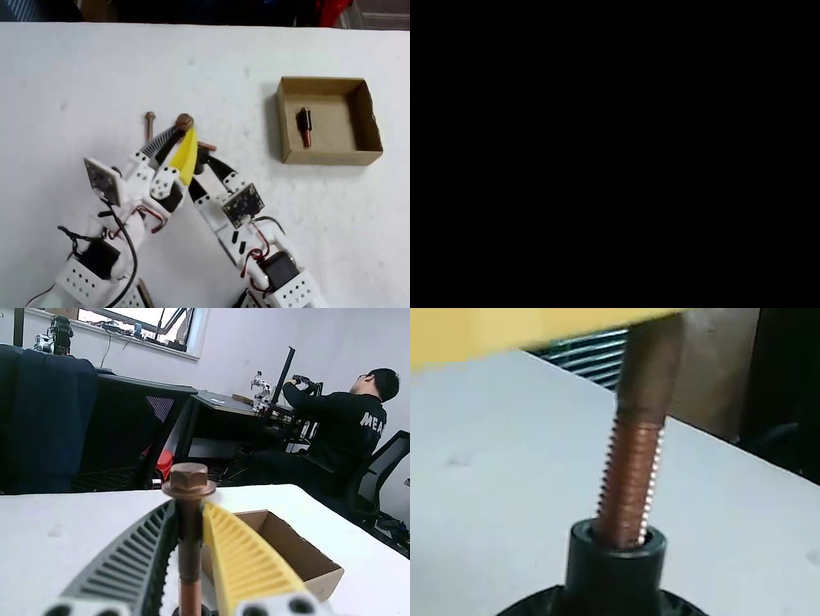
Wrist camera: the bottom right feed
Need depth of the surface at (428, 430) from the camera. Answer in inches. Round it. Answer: 17 in.
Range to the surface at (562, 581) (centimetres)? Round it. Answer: 32 cm.
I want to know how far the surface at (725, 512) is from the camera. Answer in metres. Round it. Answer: 0.40 m.
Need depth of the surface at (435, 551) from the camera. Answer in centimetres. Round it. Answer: 32 cm.
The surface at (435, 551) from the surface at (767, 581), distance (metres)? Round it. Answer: 0.19 m.
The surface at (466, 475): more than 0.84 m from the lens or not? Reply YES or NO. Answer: NO.
